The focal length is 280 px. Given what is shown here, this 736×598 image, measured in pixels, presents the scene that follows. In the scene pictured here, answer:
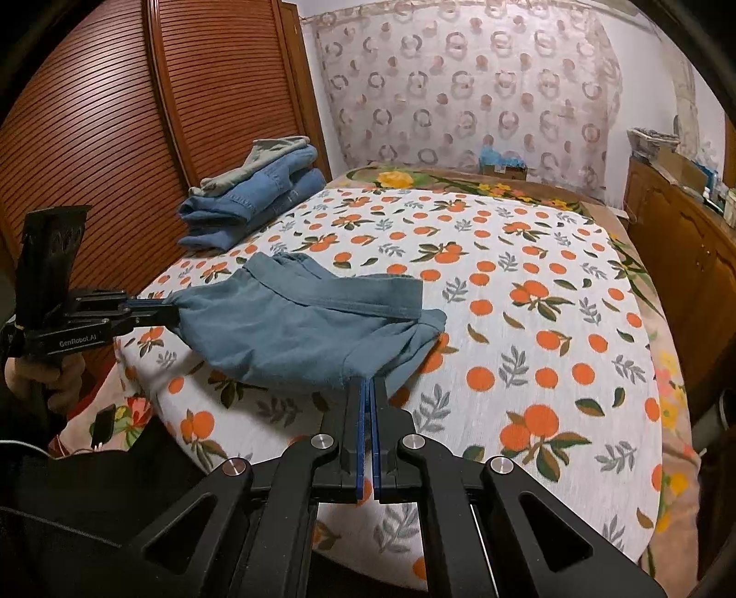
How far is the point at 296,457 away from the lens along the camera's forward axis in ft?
0.233

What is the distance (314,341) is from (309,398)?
0.155ft

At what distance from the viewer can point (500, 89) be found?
129.1cm

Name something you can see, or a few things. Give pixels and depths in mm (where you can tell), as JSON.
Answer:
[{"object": "bedspread", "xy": [528, 322], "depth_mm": 214}, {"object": "patterned curtain", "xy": [468, 92], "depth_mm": 1391}, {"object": "slatted wooden wardrobe", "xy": [115, 137]}]

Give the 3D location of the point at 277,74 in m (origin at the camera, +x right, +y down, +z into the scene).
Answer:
(-0.404, -1.125, 0.994)

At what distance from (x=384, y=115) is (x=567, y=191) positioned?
1.314 m

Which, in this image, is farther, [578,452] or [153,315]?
[153,315]

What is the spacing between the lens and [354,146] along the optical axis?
1947mm

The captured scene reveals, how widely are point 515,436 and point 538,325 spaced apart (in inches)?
3.96

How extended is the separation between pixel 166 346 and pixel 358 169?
136.0 cm

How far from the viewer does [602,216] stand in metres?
0.892

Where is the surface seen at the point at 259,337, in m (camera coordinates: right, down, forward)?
(-0.071, 0.017, 0.192)

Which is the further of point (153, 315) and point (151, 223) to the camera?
point (151, 223)

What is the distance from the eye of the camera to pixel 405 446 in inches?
2.99

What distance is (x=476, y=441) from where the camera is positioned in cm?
15.5

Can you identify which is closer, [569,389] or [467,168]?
[569,389]

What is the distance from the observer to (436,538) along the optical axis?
0.045 meters

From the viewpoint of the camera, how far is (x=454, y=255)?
299 millimetres
